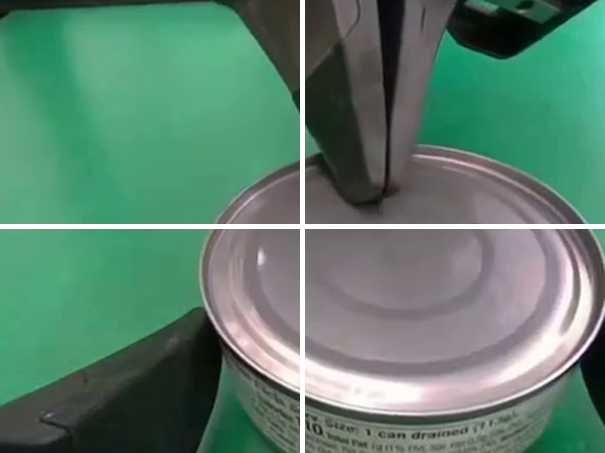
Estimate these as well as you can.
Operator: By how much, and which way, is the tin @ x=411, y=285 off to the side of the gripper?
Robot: Right 1 millimetre.
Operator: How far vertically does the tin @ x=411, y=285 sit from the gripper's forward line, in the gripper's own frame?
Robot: Up 13 millimetres.
